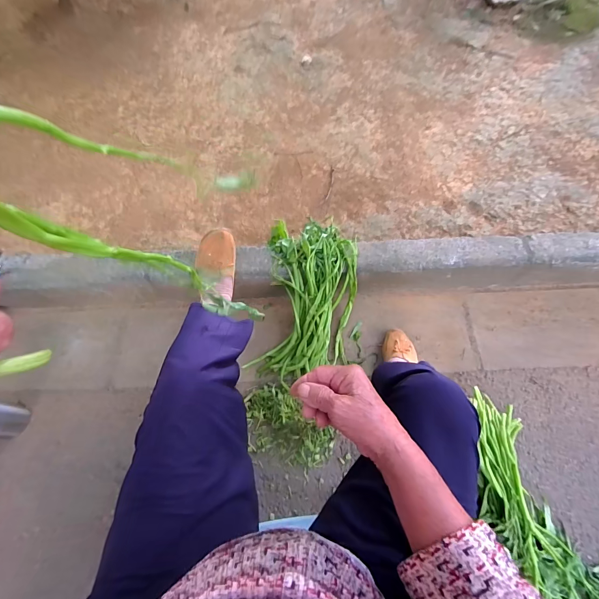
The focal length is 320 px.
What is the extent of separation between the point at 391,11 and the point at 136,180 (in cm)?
134.9

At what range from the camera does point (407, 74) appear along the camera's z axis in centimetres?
125.3

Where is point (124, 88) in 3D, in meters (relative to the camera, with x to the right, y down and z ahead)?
(-0.669, -0.809, 1.279)

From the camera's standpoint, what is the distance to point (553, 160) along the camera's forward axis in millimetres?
1061

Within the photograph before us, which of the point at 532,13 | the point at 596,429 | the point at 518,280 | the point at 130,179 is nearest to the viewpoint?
the point at 596,429

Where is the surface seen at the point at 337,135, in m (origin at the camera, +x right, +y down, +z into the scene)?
(0.136, -0.570, 1.125)

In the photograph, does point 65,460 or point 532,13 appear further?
point 532,13

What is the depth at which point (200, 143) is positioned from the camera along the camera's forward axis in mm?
1151

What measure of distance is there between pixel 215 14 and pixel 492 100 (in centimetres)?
123.4

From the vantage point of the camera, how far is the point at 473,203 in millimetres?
983

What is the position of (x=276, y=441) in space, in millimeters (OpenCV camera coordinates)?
(-54, 352, 776)

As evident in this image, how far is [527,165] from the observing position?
105.5cm

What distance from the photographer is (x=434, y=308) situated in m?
0.911

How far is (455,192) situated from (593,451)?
788 millimetres

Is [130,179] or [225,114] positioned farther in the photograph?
[225,114]

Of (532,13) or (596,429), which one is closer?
(596,429)

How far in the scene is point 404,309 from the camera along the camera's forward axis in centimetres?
91.5

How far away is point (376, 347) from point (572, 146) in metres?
1.029

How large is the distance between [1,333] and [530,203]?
1.229 metres

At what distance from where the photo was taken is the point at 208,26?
1437 millimetres

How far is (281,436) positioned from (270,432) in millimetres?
29

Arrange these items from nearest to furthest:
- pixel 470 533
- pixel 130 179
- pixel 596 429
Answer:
pixel 470 533
pixel 596 429
pixel 130 179

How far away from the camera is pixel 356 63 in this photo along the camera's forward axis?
1.287 m
